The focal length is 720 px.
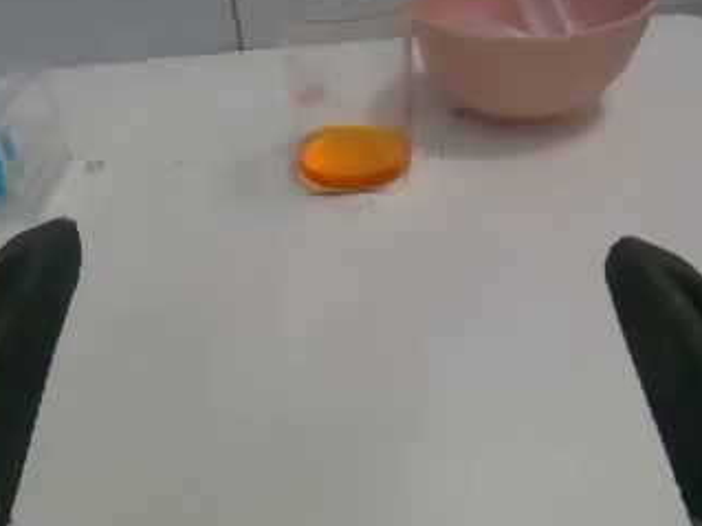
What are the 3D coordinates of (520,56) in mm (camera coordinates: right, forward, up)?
(95, 419, 117)

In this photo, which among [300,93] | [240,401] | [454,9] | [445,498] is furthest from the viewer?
[454,9]

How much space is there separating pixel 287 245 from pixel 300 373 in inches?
3.87

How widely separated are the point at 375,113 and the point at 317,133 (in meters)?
0.035

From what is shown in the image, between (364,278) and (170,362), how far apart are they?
0.106 metres

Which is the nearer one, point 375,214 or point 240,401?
point 240,401

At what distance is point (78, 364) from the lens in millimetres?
332

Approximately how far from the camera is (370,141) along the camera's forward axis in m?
0.422

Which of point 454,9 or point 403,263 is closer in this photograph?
point 403,263

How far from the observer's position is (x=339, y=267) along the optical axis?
1.240 ft

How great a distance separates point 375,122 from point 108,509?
10.06 inches

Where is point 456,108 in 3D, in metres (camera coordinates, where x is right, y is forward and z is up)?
(0.072, 0.510, 0.107)

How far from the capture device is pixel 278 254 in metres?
0.391

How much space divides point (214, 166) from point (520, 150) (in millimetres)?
196

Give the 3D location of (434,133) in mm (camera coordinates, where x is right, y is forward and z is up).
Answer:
(54, 484, 86)

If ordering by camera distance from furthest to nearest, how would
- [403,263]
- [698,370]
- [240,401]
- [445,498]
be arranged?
[403,263]
[240,401]
[445,498]
[698,370]

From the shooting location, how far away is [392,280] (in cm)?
36.5

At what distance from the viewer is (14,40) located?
2.056 ft

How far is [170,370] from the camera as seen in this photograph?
324 millimetres

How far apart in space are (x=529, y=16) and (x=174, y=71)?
291 mm

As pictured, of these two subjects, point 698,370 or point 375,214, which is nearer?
point 698,370

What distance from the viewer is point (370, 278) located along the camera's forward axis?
368 mm

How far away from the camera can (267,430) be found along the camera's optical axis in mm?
294
